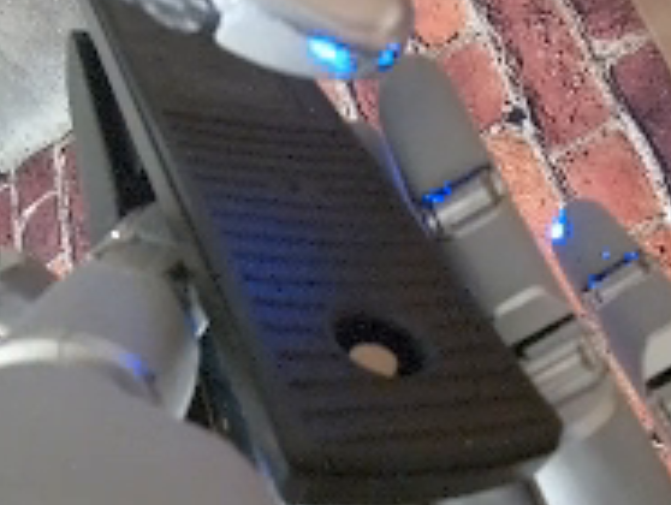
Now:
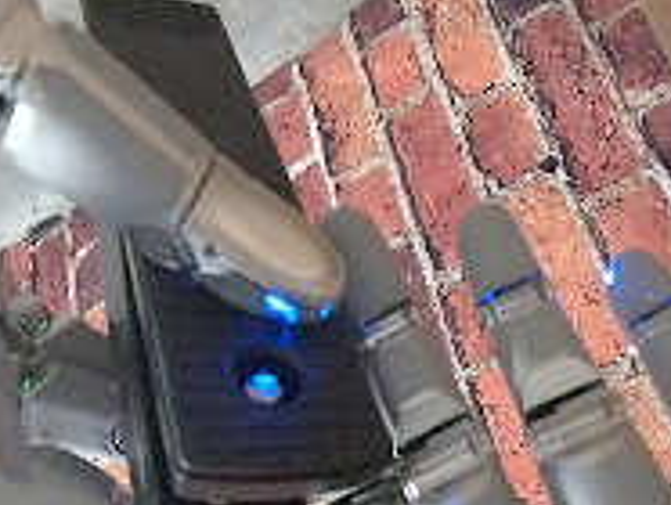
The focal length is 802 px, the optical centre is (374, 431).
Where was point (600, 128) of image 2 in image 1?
[567, 78]
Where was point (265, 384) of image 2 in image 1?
moved
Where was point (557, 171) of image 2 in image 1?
[523, 123]
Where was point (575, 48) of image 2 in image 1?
out of view
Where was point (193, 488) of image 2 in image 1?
moved
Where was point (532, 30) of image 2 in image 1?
out of view
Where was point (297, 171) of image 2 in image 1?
hidden
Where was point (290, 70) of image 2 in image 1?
hidden
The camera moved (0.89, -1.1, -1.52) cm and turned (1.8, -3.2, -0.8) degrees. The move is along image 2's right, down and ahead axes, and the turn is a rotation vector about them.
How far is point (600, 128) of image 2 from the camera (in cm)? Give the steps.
Match in image 1: (567, 78)
Lens distortion: small, but non-square pixels can throw off triangulation
Depth ~ 69.3 cm
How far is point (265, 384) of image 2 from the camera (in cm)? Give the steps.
Match in image 1: it moved, so can't triangulate
Depth ~ 14.9 cm
